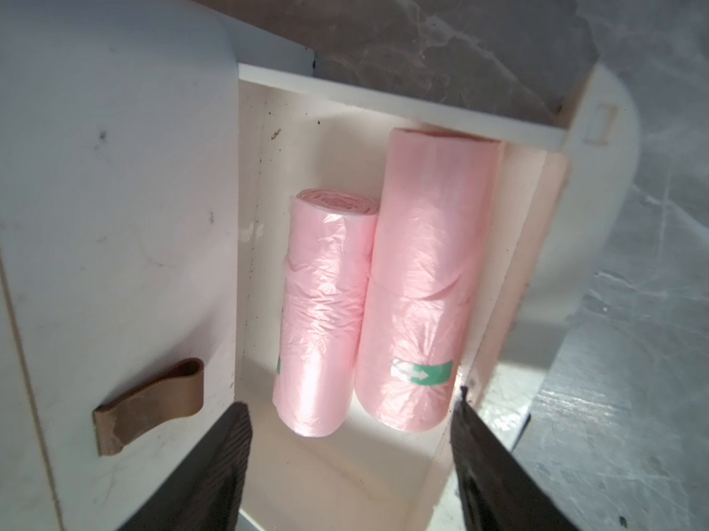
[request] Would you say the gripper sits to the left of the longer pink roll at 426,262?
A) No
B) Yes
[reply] B
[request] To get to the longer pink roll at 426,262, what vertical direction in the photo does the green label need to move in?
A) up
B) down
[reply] A
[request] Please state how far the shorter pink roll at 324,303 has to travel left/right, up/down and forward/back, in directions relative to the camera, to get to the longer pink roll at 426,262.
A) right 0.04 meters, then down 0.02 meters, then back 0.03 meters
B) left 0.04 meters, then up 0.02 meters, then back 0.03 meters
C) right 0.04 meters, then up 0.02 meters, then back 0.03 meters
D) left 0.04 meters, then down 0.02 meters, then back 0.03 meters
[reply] C
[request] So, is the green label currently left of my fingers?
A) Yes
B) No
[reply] B
